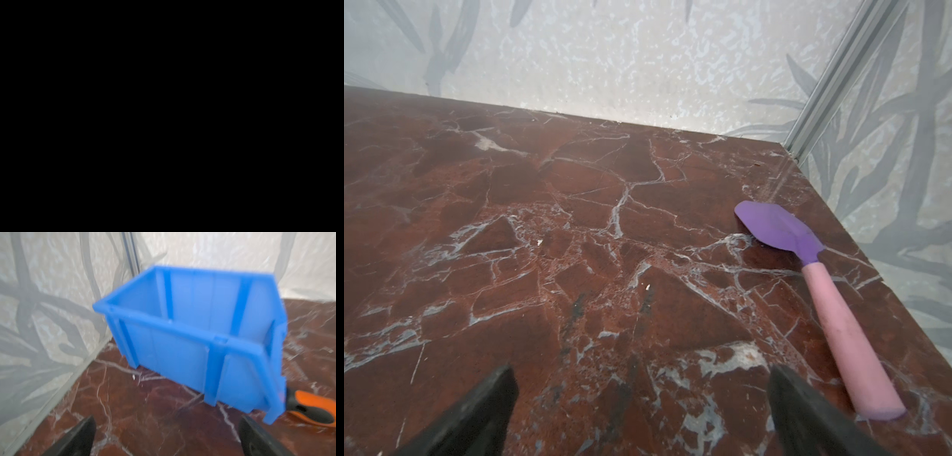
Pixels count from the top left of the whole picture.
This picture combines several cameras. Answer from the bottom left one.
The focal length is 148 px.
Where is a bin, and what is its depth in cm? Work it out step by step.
Pixel: (173, 351)
Opposite edges: (113, 337), (282, 349)
Size in the image = sqrt((282 - 113)**2 + (349 - 337)**2) = 169 px
True size ~ 22.5 cm
Distance from the camera = focal length * true size / size in the image = 148 * 22.5 / 169 = 19.7 cm
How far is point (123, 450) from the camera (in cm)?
17.9
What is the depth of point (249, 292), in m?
0.224
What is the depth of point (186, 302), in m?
0.292
